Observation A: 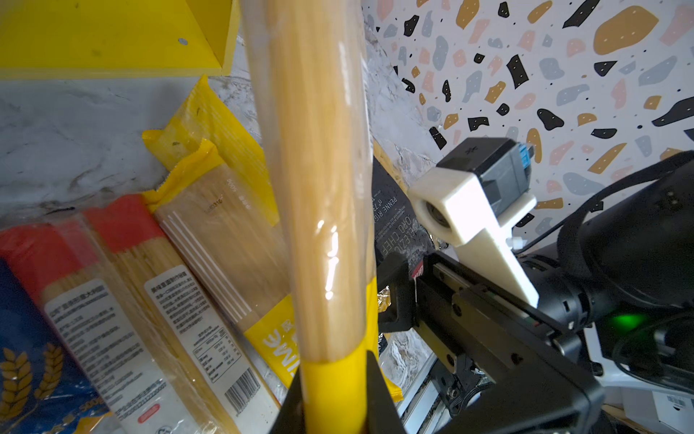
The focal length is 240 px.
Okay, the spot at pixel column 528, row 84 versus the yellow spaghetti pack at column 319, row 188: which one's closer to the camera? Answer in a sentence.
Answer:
The nearer one is the yellow spaghetti pack at column 319, row 188.
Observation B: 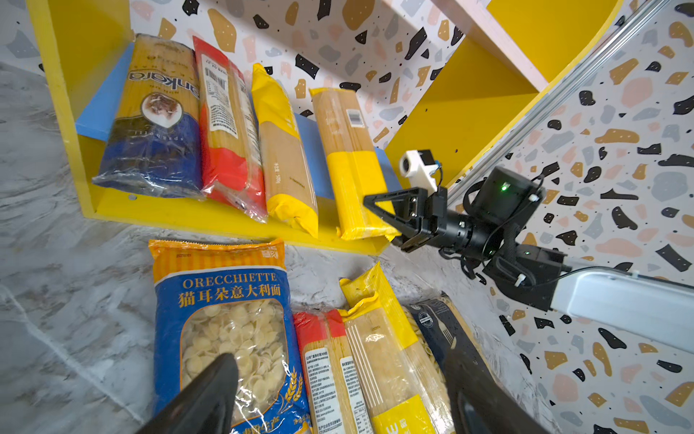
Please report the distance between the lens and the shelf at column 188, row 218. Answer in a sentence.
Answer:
I'd estimate 38.6 centimetres.
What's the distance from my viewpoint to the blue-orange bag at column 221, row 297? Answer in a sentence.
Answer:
I'd estimate 30.3 centimetres.
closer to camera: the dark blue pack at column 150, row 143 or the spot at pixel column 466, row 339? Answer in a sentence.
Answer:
The closer one is the dark blue pack at column 150, row 143.
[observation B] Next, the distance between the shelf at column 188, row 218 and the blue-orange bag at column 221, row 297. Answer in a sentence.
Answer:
That's roughly 15.8 centimetres.
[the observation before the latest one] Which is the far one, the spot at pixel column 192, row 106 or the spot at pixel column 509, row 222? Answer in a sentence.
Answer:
It would be the spot at pixel column 192, row 106.
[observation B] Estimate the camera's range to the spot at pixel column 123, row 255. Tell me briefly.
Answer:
About 32.2 centimetres.
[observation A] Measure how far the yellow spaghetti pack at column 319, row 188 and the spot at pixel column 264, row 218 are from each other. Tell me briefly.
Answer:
Best guess: 20.5 centimetres.
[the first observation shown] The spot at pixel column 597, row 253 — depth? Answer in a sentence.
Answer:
I'd say 14.5 centimetres.
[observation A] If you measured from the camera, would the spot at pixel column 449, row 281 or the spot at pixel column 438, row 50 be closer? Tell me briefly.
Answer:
The spot at pixel column 449, row 281, it seems.
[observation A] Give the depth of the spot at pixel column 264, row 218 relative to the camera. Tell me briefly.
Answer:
Looks like 24.1 centimetres.
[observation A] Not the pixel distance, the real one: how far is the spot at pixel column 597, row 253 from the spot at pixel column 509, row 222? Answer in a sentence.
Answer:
It's about 8.0 centimetres.
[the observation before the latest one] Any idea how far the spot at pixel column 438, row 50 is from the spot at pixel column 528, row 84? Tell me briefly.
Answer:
20.3 centimetres
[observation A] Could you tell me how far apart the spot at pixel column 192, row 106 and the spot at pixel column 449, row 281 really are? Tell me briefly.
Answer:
About 27.3 centimetres, straight-line.
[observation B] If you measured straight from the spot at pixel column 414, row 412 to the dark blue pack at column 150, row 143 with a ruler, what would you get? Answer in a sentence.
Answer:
The distance is about 45.2 centimetres.
